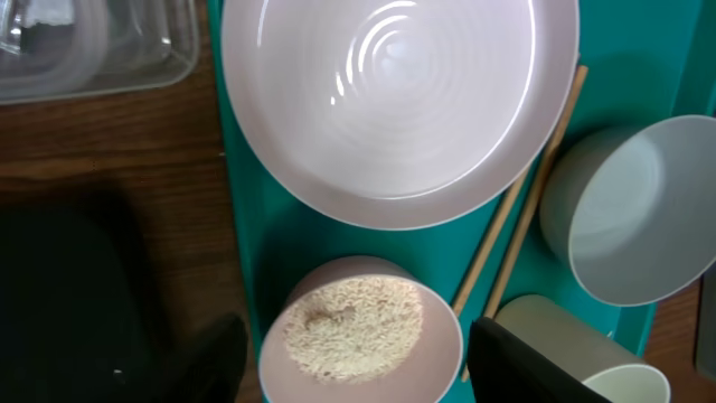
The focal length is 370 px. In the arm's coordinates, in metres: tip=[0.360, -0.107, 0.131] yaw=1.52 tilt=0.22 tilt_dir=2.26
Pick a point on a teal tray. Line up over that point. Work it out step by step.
Teal tray: at (647, 49)
Where the gripper would land: (324, 198)
Gap right in the image ~ 0.205 m
Gap up in the image ~ 0.086 m
Image right, in the arm's axes = (cos(yaw), sin(yaw)) = (cos(1.52), sin(1.52)) = (0.051, 0.999)
Image up, in the arm's axes = (-sin(yaw), cos(yaw)) = (-0.999, 0.051)
Move = gap right * image right + gap up * image up = 0.205 * (0.051, 0.999) + 0.086 * (-0.999, 0.051) = (-0.075, 0.209) m
Goal = tip + move = (0.360, -0.107) + (-0.075, 0.209) = (0.285, 0.102) m
Distance to move = sqrt((-0.075)**2 + 0.209**2) = 0.222 m
Lined up already (within 0.02 m)? 0.222 >= 0.02, so no
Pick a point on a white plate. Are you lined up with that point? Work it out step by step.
White plate: at (398, 95)
Where the gripper would land: (324, 198)
Gap right in the image ~ 0.044 m
Gap up in the image ~ 0.056 m
Image right, in the arm's axes = (cos(yaw), sin(yaw)) = (cos(1.52), sin(1.52)) = (0.051, 0.999)
Image up, in the arm's axes = (-sin(yaw), cos(yaw)) = (-0.999, 0.051)
Move = gap right * image right + gap up * image up = 0.044 * (0.051, 0.999) + 0.056 * (-0.999, 0.051) = (-0.054, 0.047) m
Goal = tip + move = (0.360, -0.107) + (-0.054, 0.047) = (0.306, -0.060) m
Distance to move = sqrt((-0.054)**2 + 0.047**2) = 0.072 m
Lined up (within 0.02 m)? 0.072 >= 0.02, so no
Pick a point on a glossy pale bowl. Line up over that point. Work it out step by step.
Glossy pale bowl: at (418, 382)
Where the gripper would land: (324, 198)
Gap right in the image ~ 0.060 m
Gap up in the image ~ -0.127 m
Image right, in the arm's axes = (cos(yaw), sin(yaw)) = (cos(1.52), sin(1.52)) = (0.051, 0.999)
Image up, in the arm's axes = (-sin(yaw), cos(yaw)) = (-0.999, 0.051)
Move = gap right * image right + gap up * image up = 0.060 * (0.051, 0.999) + (-0.127) * (-0.999, 0.051) = (0.130, 0.053) m
Goal = tip + move = (0.360, -0.107) + (0.130, 0.053) = (0.490, -0.054) m
Distance to move = sqrt(0.130**2 + 0.053**2) = 0.140 m
Lined up already (within 0.02 m)? 0.140 >= 0.02, so no
